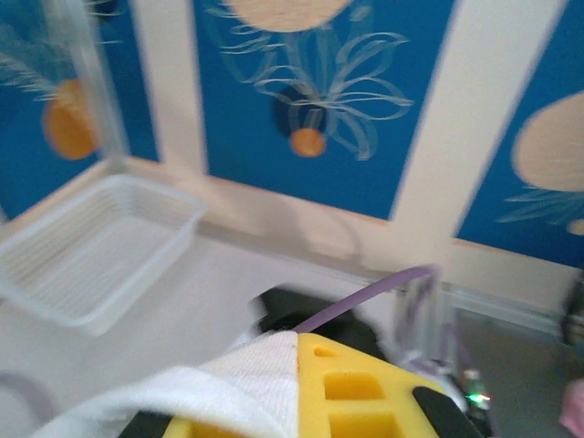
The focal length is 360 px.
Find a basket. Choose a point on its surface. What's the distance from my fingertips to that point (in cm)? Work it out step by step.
Where the fingertips would meet: at (298, 352), depth ~ 9.4 cm
Basket: at (91, 260), depth ~ 74.5 cm
Ahead = object depth - fingertip depth = 74.5 - 9.4 = 65.1 cm
Right of the fingertips ~ -42.2 cm
Down from the fingertips ~ 5.3 cm
Straight-line distance = sqrt(ahead**2 + right**2 + down**2) = sqrt(65.1**2 + (-42.2)**2 + 5.3**2) = 77.8 cm
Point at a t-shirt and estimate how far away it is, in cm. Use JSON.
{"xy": [219, 383], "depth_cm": 6.9}
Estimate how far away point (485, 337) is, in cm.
67.9
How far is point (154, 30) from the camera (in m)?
0.644
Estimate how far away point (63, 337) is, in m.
0.618
